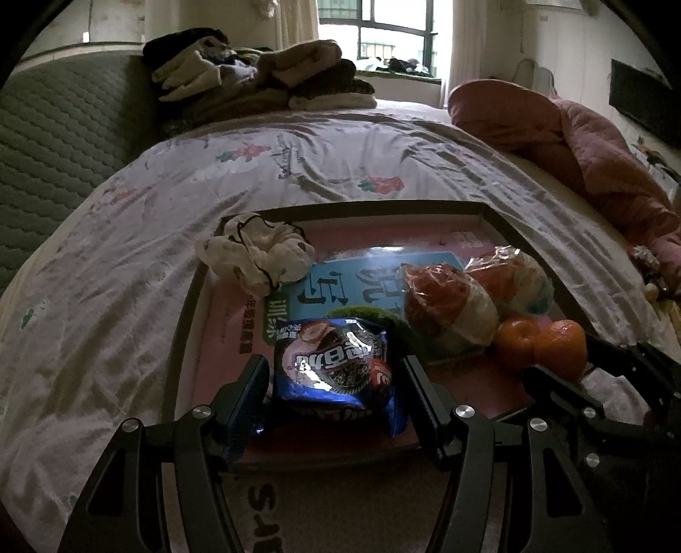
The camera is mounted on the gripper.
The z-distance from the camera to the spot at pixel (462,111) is 0.621 metres.
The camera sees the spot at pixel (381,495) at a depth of 0.107 metres.
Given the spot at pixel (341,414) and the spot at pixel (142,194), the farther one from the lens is the spot at pixel (142,194).
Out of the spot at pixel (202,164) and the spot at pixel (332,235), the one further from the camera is the spot at pixel (202,164).
